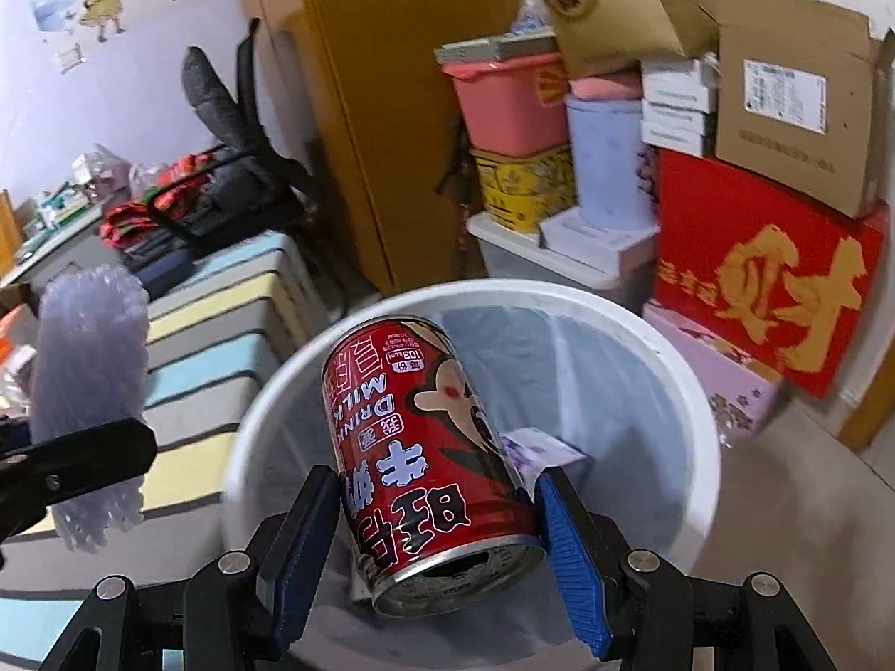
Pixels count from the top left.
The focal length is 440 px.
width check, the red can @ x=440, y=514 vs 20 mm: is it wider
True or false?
True

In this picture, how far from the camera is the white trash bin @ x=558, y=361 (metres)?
0.273 m

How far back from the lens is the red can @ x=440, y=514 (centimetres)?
9.5 cm

